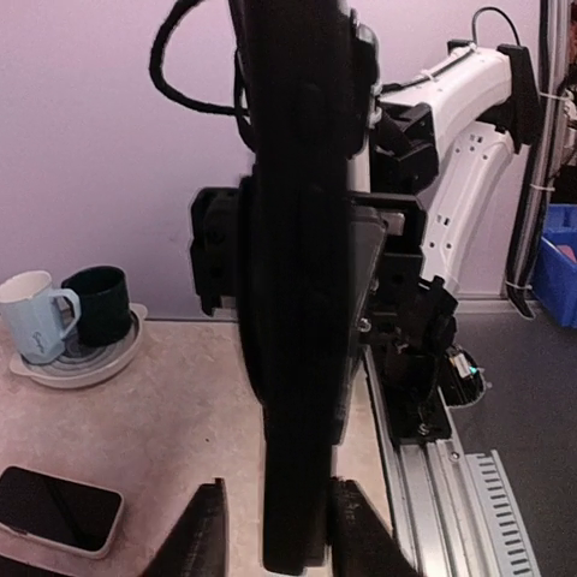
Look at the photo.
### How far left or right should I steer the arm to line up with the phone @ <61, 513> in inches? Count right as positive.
-7.8

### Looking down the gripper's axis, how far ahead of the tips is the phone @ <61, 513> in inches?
5.6

